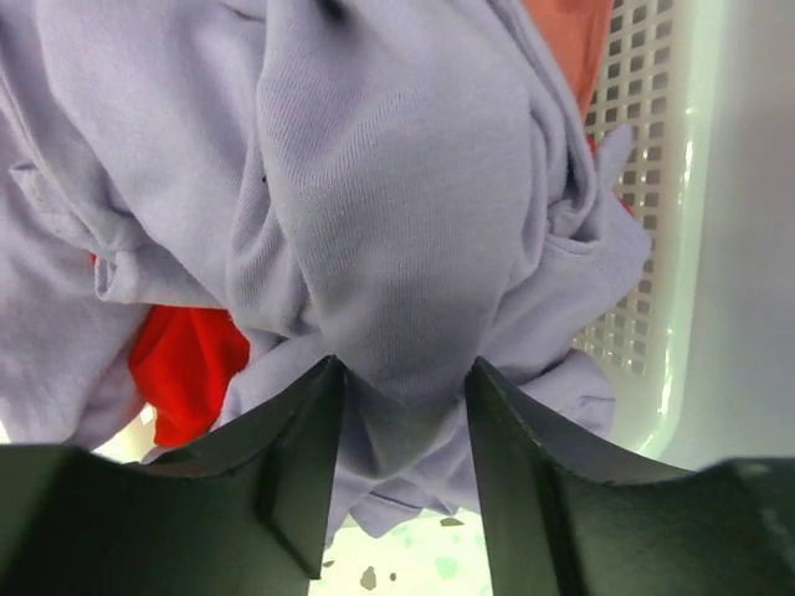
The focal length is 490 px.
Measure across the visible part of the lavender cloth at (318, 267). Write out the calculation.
True size ≈ 19.0 cm
Opposite edges: (97, 267), (640, 267)
Size in pixels = 640 − 97 = 543 px
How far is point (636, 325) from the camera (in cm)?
24.3
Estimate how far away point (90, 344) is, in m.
0.173
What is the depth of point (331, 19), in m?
0.104
